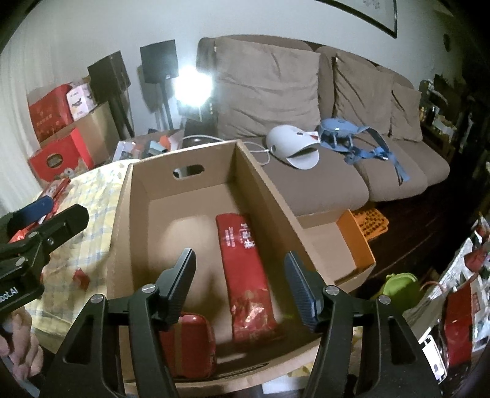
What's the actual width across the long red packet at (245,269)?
6.2 cm
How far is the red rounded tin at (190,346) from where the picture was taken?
14.8 cm
